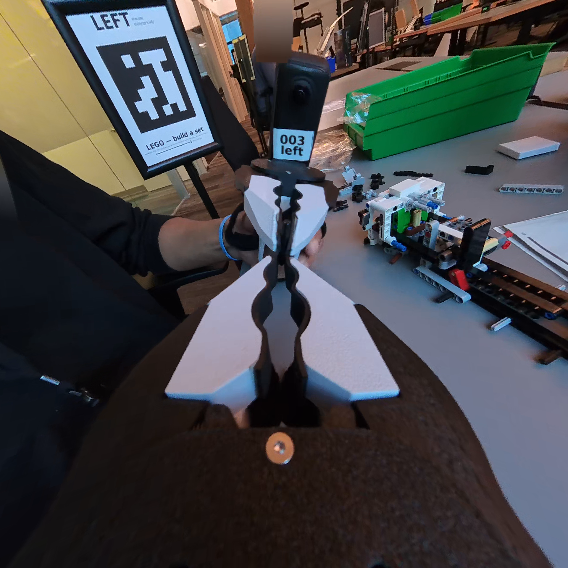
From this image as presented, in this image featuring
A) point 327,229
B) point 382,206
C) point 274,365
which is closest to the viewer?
point 274,365

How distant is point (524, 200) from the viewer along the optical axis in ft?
0.924

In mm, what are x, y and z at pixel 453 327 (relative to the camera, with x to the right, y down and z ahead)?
(138, 36, 194)

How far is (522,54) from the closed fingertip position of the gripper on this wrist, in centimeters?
55.9

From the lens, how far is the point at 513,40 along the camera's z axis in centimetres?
352.6

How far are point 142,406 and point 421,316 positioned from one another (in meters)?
0.216

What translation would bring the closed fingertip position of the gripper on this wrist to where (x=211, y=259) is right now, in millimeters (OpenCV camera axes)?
(-122, -27, 250)

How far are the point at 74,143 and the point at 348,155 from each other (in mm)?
2302

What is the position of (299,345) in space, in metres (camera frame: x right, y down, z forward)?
(0.005, 0.020, 0.078)

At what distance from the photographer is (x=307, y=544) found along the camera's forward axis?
0.125 ft

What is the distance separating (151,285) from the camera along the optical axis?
0.465 meters

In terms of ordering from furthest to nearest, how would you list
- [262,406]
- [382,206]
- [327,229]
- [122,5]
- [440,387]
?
[122,5] → [327,229] → [382,206] → [262,406] → [440,387]

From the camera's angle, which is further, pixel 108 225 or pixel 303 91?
pixel 108 225

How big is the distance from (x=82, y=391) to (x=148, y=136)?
59.1cm

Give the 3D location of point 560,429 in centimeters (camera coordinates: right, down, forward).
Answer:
(15.6, 8.2, 13.5)

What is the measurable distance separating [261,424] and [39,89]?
2584mm

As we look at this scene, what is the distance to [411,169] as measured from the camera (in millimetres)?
420

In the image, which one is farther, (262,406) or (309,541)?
(262,406)

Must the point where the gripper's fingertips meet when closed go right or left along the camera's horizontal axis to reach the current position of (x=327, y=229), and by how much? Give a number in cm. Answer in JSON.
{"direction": "right", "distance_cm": 6.6}

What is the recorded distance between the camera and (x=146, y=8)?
495 millimetres

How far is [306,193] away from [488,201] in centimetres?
26.3

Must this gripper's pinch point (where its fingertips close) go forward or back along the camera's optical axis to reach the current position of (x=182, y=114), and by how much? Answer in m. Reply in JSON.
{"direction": "forward", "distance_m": 0.453}

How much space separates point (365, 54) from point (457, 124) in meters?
2.759

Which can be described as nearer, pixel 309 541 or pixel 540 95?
pixel 309 541

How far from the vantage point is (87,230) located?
0.336 metres

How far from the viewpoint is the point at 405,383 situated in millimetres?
66

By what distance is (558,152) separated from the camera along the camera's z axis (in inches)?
13.13
